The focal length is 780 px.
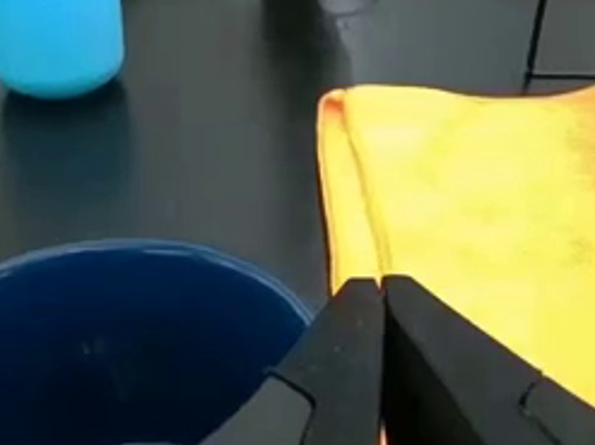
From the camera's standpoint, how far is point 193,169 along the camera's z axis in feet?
1.37

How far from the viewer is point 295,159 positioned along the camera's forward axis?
425 mm

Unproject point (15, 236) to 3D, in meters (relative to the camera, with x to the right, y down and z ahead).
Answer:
(-0.133, 0.006, 0.366)

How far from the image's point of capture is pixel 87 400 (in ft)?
0.79

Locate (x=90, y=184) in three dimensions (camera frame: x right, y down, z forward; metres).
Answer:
(-0.108, -0.021, 0.403)

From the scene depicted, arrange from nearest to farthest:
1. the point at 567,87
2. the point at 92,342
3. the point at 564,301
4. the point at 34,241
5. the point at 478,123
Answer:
the point at 92,342 < the point at 564,301 < the point at 34,241 < the point at 478,123 < the point at 567,87

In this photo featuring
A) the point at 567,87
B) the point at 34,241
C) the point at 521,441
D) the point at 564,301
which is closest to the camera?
the point at 521,441

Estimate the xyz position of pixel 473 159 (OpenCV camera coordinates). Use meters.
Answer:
(0.094, -0.034, 0.410)

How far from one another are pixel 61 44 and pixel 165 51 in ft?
0.36

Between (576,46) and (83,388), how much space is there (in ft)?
1.51

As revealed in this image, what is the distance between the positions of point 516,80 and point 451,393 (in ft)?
1.56

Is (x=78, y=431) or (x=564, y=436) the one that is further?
(x=78, y=431)

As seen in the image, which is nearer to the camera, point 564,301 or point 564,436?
point 564,436

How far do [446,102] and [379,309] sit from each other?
38.5cm

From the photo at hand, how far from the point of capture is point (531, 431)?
0.207 ft

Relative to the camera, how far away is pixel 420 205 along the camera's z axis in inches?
14.78

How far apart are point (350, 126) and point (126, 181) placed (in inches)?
4.95

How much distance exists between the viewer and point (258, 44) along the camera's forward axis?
1.838 ft

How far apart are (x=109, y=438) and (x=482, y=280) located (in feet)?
0.54

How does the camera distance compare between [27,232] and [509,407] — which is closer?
[509,407]

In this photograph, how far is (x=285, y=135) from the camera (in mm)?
448

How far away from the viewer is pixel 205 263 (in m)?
0.22

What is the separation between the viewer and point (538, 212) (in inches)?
14.71
